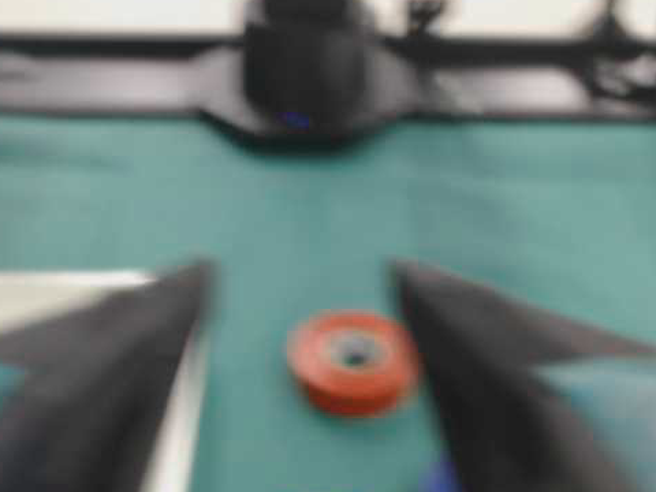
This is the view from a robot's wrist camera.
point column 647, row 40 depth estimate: 96 centimeters.
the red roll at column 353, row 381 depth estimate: 51 centimeters.
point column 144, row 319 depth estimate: 15 centimeters.
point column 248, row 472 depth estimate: 47 centimeters.
